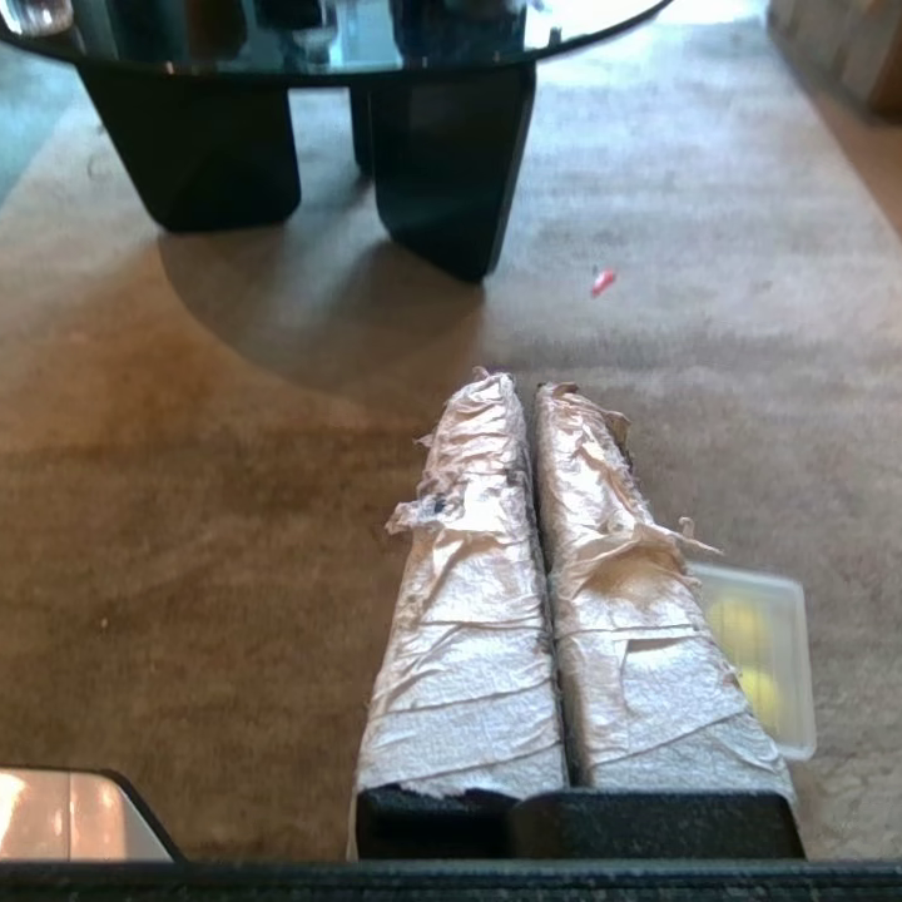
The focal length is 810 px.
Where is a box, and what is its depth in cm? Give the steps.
Pixel: (783, 652)
Endpoints: (743, 570), (807, 759)
Size in pixels = √((807 - 743)² + (759 - 570)²) = 200 px
Physical size ≈ 18.7 cm
Depth = focal length · physical size / size in pixels = 810 · 18.7 / 200 = 75.7 cm
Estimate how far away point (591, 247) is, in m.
1.323
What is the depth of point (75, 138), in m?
1.530
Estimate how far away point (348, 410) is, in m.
1.067
